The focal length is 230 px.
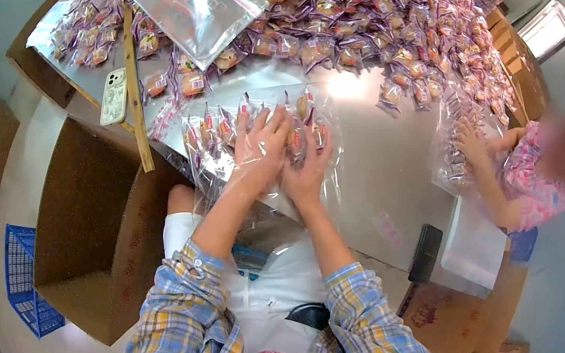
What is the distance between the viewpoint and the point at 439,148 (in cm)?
59.9

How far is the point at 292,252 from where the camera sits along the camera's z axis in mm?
582

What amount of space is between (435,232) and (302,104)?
1.611 ft

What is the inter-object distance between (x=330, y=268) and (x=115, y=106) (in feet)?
1.99

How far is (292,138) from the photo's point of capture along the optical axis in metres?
0.45

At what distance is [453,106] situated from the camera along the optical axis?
0.61 meters

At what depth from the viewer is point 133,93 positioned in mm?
445

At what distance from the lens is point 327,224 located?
41.8 centimetres

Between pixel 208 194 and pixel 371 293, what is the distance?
0.34 meters

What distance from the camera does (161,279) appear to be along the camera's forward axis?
0.27m

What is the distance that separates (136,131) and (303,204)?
15.64 inches

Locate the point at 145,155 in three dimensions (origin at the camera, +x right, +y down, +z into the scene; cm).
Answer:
(-29.8, -4.1, 43.4)

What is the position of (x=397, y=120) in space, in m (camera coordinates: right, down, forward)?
(0.331, -0.159, 0.592)

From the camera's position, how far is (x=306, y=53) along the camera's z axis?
1.735 ft

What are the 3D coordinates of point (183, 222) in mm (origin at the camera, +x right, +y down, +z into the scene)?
(-229, 107, 491)

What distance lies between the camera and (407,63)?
1.883 feet

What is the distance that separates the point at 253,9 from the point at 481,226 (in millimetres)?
894
